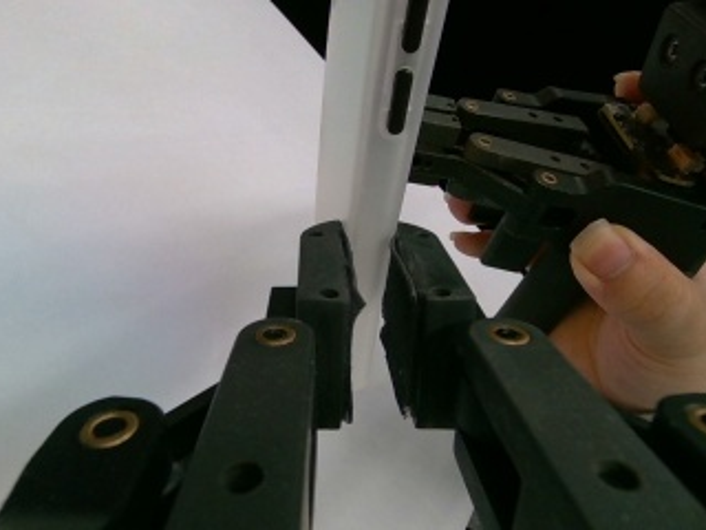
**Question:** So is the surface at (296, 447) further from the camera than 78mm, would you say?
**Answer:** No.

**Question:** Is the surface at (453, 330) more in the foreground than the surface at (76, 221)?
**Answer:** Yes.

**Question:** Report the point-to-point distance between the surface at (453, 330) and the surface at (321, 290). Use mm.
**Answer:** About 24mm.

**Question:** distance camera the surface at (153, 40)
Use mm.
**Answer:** About 335mm.

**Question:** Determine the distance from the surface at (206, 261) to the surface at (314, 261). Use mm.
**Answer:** About 160mm.

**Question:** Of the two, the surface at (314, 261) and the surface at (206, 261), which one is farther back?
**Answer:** The surface at (206, 261).

